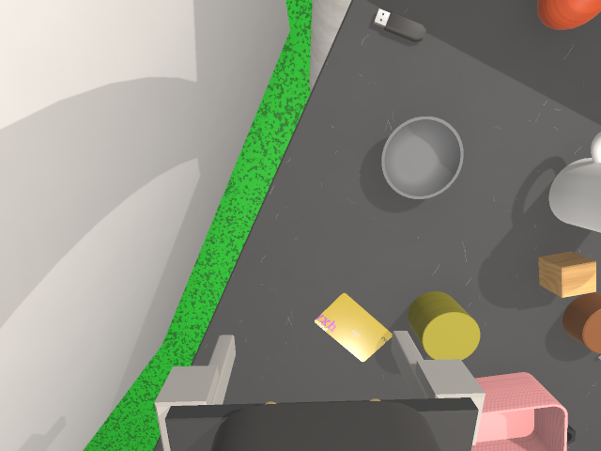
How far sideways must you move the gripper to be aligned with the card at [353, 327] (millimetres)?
63 mm right.

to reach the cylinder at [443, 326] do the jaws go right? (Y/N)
Y.

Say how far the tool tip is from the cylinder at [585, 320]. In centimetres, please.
36.9 cm.

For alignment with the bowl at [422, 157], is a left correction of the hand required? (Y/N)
N.

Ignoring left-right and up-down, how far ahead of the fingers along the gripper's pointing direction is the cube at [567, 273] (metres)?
0.161 m.

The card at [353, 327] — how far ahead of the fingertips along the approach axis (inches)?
7.9 in.

